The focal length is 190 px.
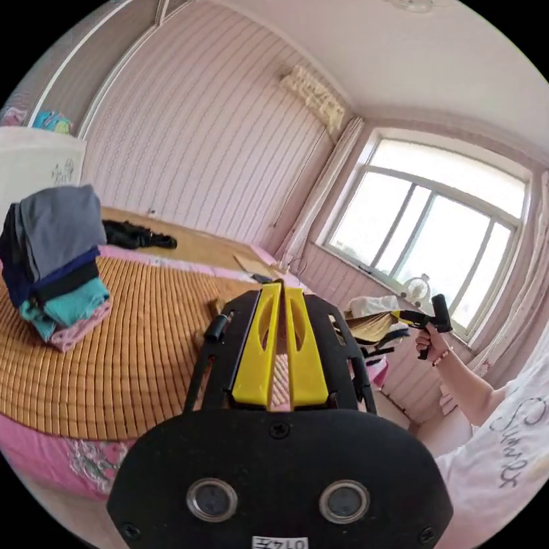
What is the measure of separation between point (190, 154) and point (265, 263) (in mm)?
1388

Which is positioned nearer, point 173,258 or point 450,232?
point 173,258

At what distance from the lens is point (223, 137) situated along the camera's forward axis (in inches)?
63.38

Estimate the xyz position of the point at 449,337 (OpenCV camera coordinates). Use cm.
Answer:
(158.2, 55.3, 116.5)

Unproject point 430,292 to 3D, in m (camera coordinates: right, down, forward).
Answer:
(1.607, 0.165, 1.503)

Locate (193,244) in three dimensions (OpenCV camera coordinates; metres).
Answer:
(-0.716, -0.272, 1.566)

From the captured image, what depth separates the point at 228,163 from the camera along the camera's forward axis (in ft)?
5.911

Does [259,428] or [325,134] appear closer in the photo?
[259,428]

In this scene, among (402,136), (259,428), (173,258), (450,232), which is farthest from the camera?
(402,136)

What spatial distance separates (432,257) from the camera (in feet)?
5.183

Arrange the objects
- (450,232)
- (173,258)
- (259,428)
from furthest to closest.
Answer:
(450,232) → (173,258) → (259,428)

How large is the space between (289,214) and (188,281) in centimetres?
193.5

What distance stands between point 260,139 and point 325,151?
1028 mm

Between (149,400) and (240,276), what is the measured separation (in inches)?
42.94

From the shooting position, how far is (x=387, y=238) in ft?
6.571

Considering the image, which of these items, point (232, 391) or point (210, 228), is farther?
point (210, 228)

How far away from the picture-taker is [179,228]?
1743mm

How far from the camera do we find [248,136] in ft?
5.663

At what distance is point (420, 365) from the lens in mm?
1392

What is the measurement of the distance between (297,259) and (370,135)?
7.250ft

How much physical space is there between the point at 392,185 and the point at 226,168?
2097mm

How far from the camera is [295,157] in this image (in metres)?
2.150

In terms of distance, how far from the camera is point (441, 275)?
4.816ft
